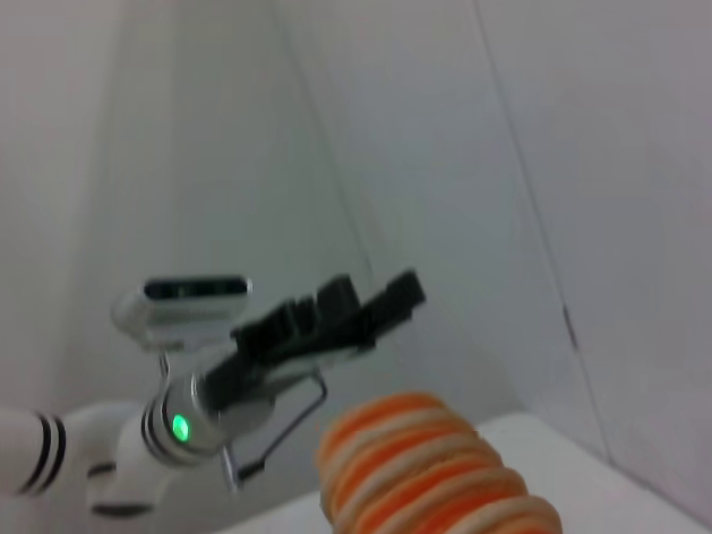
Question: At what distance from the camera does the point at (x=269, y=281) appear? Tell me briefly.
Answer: The depth of the point at (x=269, y=281) is 1.066 m.

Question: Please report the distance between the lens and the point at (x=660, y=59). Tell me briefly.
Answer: Measured from the camera, the point at (x=660, y=59) is 0.392 m away.

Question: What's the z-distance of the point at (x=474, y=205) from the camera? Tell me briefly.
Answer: The point at (x=474, y=205) is at a depth of 0.713 m.

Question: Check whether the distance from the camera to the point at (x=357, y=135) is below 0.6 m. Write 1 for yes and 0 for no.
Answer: 0

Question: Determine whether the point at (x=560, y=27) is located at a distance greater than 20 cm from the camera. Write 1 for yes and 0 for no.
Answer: 1

